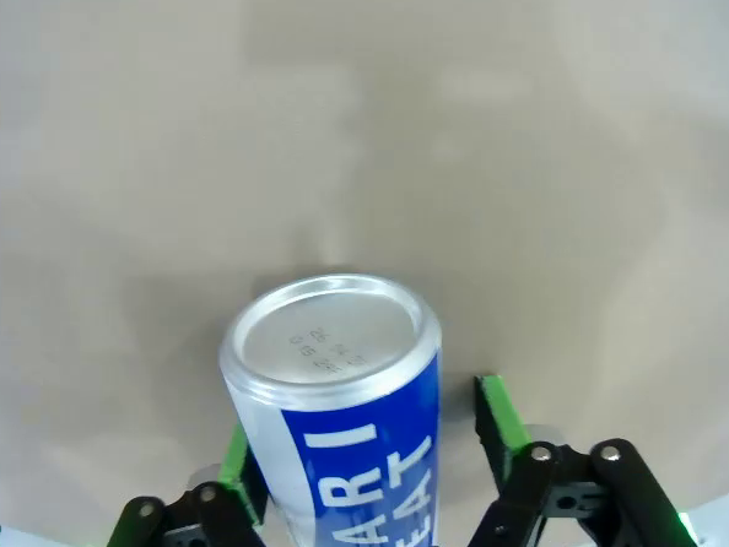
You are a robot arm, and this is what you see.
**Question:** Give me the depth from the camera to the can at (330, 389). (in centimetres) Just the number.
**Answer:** 8.7

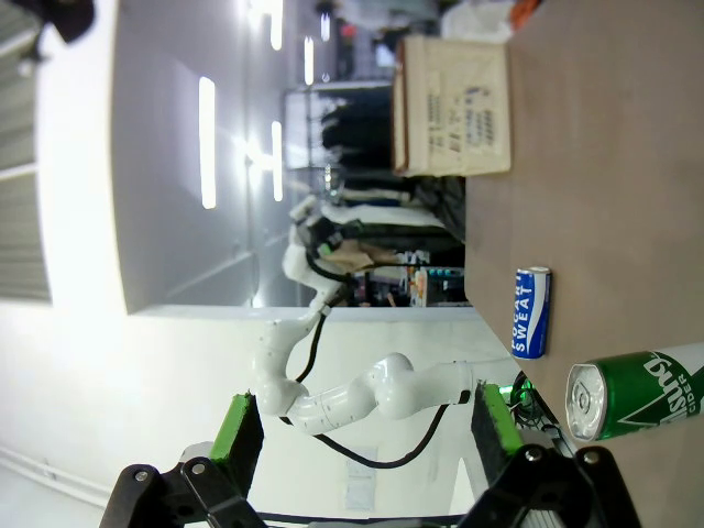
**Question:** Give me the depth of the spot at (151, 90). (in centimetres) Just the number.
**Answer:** 204.4

